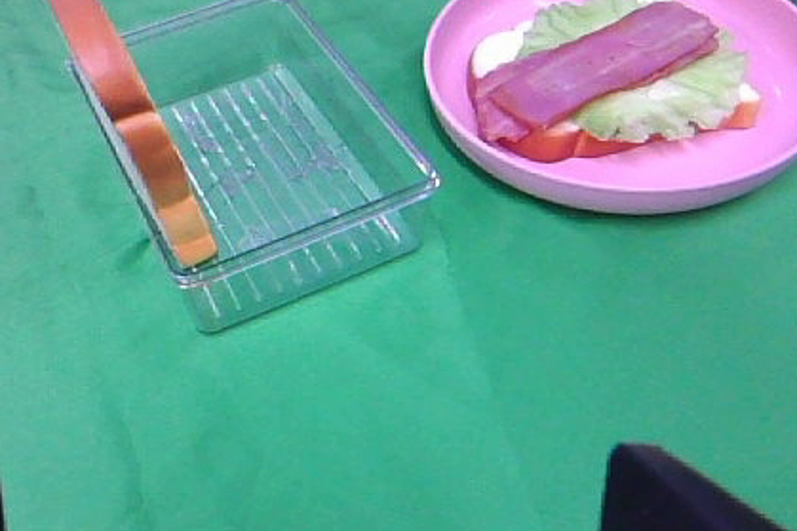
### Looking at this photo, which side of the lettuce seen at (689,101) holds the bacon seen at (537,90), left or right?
left

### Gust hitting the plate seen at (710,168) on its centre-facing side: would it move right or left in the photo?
right

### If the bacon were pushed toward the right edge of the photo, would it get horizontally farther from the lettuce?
no

